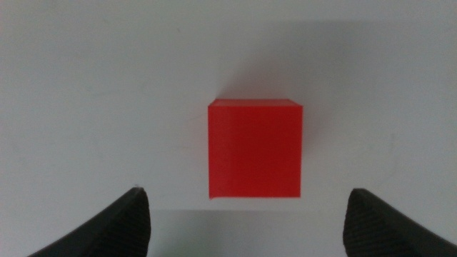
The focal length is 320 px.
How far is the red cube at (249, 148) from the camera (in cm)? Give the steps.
Actual span ~ 4.8 cm
Edge pixels: (208, 148), (300, 148)
Span in pixels = 300 - 208 = 92 px
Depth = focal length * actual span / span in pixels = 320 * 4.8 / 92 = 16.7 cm
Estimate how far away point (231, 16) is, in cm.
20.4
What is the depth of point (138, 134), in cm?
22.0
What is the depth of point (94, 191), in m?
0.228
